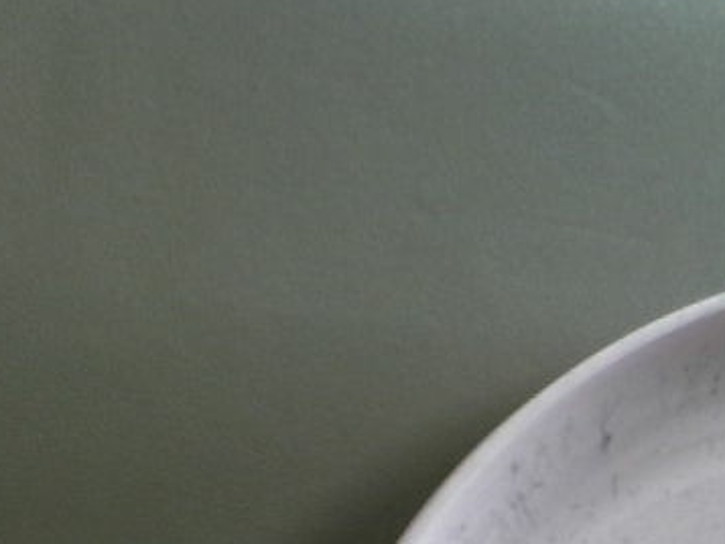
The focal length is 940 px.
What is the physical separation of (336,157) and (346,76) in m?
0.017

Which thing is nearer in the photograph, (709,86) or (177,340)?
(177,340)

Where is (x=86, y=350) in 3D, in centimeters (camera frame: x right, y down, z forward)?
(-5.3, 1.5, 17.9)

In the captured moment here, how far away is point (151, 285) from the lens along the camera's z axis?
182 millimetres

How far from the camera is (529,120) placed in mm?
202

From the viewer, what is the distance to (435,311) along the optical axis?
195 mm

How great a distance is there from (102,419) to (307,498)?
4.4cm

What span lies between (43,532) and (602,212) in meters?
0.131

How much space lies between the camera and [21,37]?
0.180 m

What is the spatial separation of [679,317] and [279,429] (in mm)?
77

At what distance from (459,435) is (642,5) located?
9.9 cm

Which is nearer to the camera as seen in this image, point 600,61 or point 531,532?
point 531,532

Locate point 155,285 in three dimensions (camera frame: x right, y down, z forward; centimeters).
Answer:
(-4.1, 0.3, 18.3)

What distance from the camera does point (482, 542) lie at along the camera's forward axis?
17.9cm

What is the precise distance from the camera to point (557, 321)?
0.201 meters

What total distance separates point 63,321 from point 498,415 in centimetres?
9.0

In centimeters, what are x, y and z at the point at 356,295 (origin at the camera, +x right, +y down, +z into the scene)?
(-0.1, 0.5, 19.1)

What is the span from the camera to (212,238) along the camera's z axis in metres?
0.186

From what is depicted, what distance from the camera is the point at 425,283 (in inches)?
7.67

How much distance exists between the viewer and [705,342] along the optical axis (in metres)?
0.182

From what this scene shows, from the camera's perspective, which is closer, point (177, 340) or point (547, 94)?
point (177, 340)
